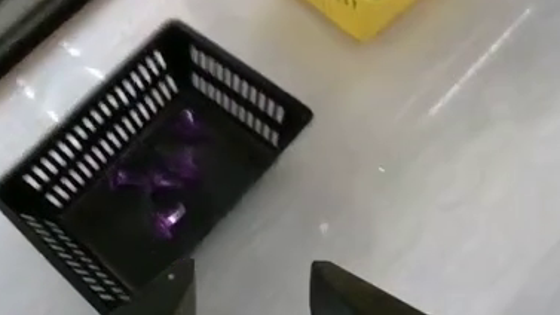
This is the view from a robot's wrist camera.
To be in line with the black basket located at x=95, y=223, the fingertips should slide 8.5cm left.
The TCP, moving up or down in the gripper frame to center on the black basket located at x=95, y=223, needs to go 6.6cm down.
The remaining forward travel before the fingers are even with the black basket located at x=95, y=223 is 18.9cm.
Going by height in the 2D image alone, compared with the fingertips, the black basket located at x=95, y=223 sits higher.
